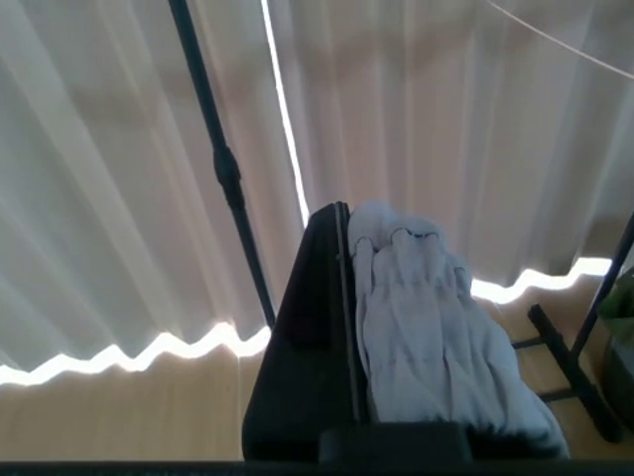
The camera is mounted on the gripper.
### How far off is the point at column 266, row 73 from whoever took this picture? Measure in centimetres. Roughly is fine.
79 centimetres

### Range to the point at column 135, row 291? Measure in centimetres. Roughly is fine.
118 centimetres

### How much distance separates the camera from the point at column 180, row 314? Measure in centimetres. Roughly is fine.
122 centimetres

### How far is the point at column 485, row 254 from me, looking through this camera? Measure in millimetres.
1229 millimetres

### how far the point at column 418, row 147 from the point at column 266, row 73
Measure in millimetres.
373 millimetres

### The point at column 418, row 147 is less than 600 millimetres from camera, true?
no

